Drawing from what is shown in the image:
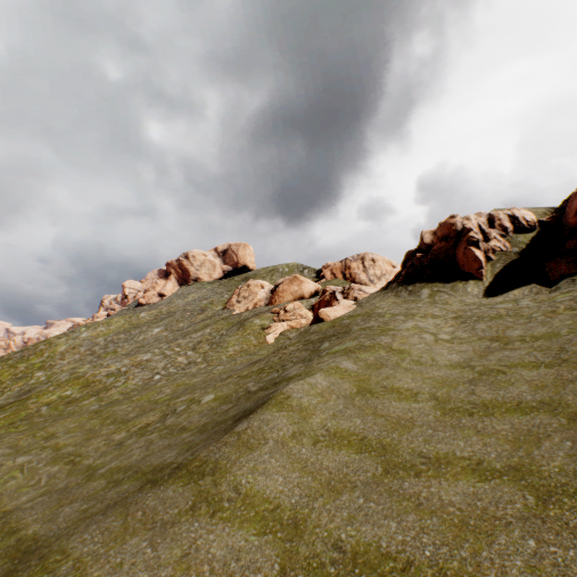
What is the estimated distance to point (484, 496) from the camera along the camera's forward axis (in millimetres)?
6043

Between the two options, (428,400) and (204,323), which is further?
(204,323)

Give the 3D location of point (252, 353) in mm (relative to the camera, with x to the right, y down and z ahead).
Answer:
(-3878, 7272, 39826)

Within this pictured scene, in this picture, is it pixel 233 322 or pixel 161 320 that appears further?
pixel 161 320

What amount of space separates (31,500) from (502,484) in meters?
16.3

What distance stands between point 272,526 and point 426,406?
5950 millimetres

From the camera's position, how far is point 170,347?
5058 cm

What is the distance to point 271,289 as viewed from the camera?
235 feet

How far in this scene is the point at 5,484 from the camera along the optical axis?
16936 millimetres

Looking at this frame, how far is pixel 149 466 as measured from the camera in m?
12.2

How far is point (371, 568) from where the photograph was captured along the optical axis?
16.9ft

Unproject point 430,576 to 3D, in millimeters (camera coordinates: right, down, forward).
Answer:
(1967, 3988, 4696)

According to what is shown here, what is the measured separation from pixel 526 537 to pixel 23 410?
1713 inches

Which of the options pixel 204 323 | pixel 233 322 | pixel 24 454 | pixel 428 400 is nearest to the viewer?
pixel 428 400

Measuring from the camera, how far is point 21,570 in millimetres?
7781

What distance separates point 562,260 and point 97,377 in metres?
45.9

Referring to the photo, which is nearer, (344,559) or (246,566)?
(344,559)

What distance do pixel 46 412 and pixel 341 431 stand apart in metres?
34.7

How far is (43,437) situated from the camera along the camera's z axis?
72.9ft

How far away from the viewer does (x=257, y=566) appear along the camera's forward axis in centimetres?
583

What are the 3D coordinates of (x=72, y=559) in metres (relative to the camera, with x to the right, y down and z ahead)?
(-4.25, 5.37, 7.18)

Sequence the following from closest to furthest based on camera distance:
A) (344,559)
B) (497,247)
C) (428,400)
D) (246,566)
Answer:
(344,559) < (246,566) < (428,400) < (497,247)

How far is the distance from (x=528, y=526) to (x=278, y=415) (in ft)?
23.0
